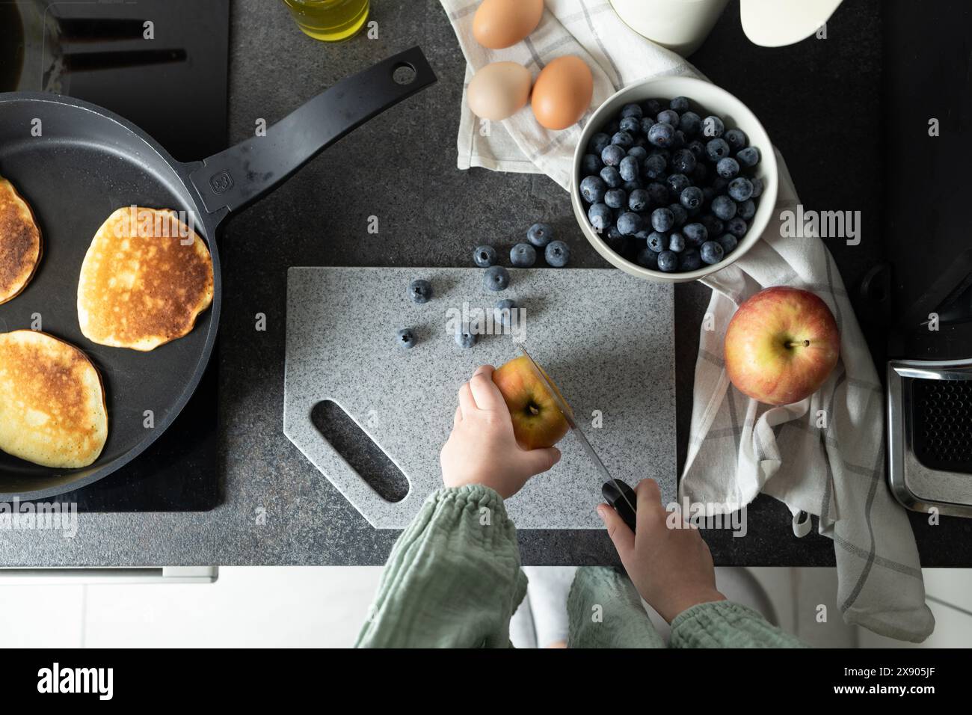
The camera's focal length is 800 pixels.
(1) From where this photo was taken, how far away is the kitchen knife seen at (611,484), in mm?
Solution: 565 millimetres
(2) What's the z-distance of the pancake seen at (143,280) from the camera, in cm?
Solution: 57.8 centimetres
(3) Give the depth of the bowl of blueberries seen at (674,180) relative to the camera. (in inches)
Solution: 20.4 inches
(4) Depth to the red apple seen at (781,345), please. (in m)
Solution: 0.534 metres
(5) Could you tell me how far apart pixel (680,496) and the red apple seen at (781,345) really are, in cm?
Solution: 13.1 centimetres
